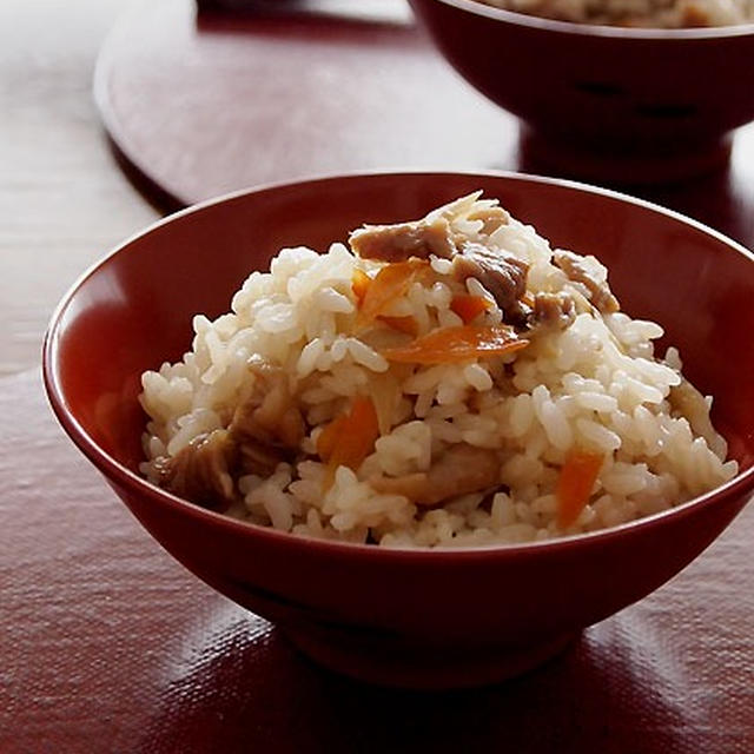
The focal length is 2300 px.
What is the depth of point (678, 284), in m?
0.431
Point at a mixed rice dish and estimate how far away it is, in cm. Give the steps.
Position in the image: (432, 395)
Opposite edges: (145, 390), (710, 399)
Size in pixels = √((710 - 145)² + (399 - 390)²) = 565 px
Real size ≈ 9.4 cm
Distance = focal length × real size / size in pixels = 2300 × 9.4 / 565 = 38.3 cm
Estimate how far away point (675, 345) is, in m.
0.430
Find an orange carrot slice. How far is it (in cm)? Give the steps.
Position in the image: (457, 345)
Opposite edges: (383, 355), (528, 341)
Size in pixels = √((528 - 383)² + (355 - 341)²) = 146 px
Real size ≈ 2.4 cm
Distance = focal length × real size / size in pixels = 2300 × 2.4 / 146 = 37.8 cm
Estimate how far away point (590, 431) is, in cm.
37.3
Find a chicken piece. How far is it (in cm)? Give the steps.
Position in the image: (428, 232)
Opposite edges: (354, 251), (507, 212)
Size in pixels = √((507 - 354)² + (251 - 212)²) = 158 px
Real size ≈ 2.7 cm
Distance = focal length × real size / size in pixels = 2300 × 2.7 / 158 = 39.3 cm
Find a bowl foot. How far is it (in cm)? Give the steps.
Position in the image: (420, 660)
Opposite edges: (292, 643), (559, 653)
Size in pixels = √((559 - 292)² + (653 - 643)²) = 267 px
Real size ≈ 4.4 cm
Distance = focal length × real size / size in pixels = 2300 × 4.4 / 267 = 37.9 cm
